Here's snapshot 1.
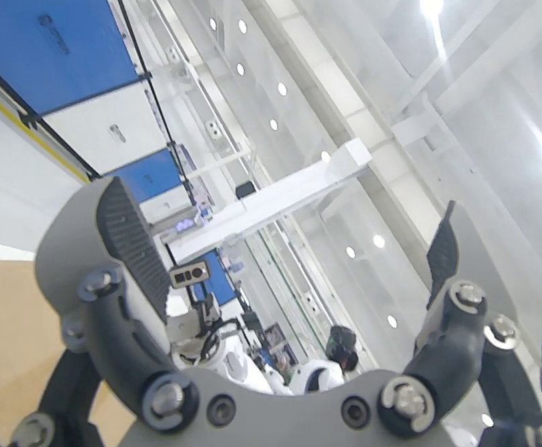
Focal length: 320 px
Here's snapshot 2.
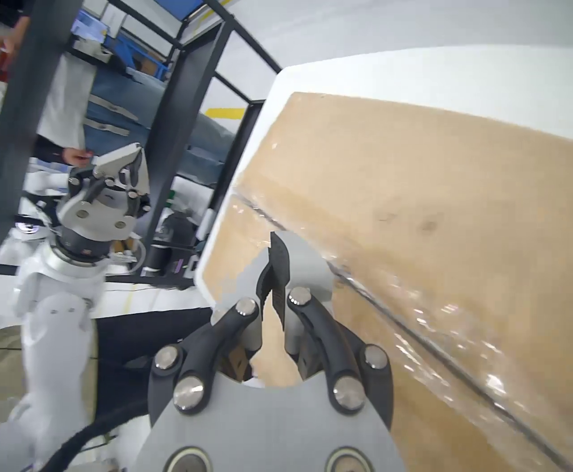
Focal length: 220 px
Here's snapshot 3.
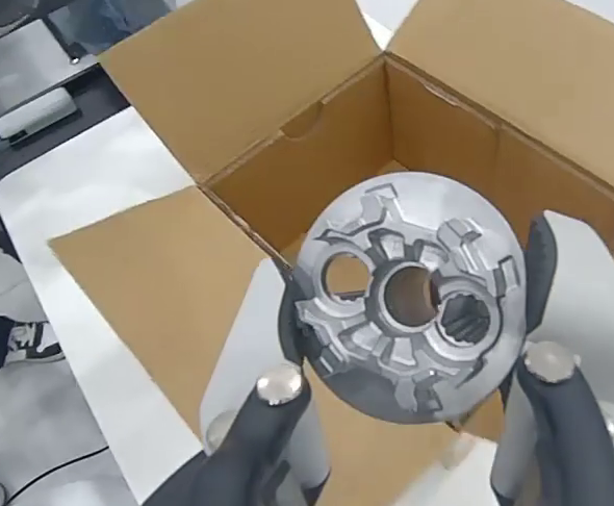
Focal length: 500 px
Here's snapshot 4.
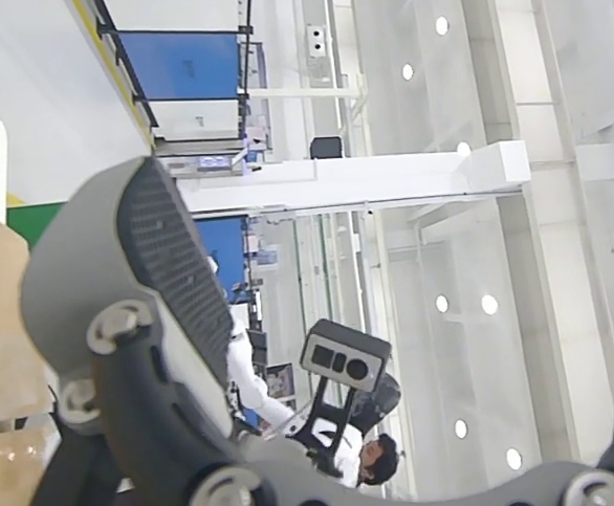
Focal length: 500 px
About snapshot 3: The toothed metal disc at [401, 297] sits 0.10 m from the camera.
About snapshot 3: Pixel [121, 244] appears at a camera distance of 0.42 m.
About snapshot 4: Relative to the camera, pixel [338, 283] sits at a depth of 7.47 m.
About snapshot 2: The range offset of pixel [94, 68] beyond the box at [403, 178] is 0.48 m.
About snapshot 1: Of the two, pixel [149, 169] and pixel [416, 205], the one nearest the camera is pixel [149, 169].
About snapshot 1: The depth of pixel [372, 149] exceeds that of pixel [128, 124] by 1.88 m.
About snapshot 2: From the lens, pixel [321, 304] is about 0.09 m away.
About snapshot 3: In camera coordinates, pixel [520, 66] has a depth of 0.42 m.
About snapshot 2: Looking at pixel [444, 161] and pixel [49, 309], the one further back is pixel [49, 309].
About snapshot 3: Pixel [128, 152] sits 0.74 m from the camera.
